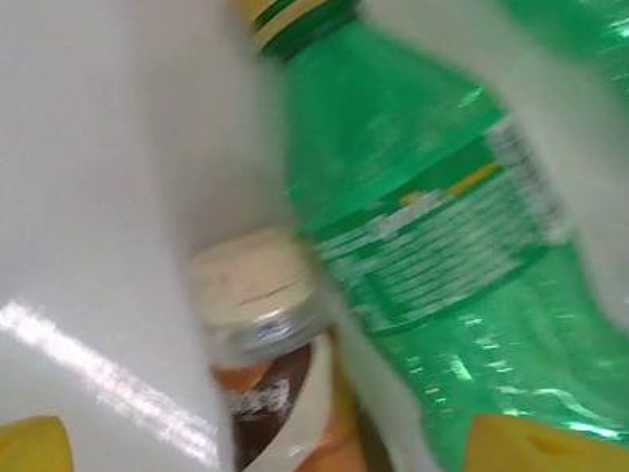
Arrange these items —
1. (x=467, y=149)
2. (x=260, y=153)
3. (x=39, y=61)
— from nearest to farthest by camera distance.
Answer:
(x=467, y=149), (x=39, y=61), (x=260, y=153)

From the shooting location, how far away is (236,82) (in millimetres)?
177

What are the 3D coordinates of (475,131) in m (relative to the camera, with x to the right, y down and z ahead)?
(0.035, -0.023, 0.142)

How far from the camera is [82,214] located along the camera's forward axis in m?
0.17

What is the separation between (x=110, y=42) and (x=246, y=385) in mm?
99

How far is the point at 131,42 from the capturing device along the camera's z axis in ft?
0.55

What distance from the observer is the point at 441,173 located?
5.55 inches

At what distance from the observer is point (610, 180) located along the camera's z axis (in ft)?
0.71

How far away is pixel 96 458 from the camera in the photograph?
19.0cm

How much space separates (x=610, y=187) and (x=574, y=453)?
0.16 meters

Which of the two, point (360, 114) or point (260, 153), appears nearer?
point (360, 114)

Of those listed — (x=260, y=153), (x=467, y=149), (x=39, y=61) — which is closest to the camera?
(x=467, y=149)

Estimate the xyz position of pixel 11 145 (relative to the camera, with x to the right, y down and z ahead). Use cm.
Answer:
(-8.3, -2.5, 16.5)

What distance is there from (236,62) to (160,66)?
0.85 inches

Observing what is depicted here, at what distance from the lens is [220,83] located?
0.578 feet

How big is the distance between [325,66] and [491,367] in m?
0.08

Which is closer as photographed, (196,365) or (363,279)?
(363,279)

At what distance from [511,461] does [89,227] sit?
5.25 inches

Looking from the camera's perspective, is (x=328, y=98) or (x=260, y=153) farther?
(x=260, y=153)

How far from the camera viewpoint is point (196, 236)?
18.3 cm

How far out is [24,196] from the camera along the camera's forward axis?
6.63 inches

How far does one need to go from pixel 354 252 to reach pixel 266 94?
2.33 inches

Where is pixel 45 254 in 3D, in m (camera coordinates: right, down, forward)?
(-0.077, 0.005, 0.173)
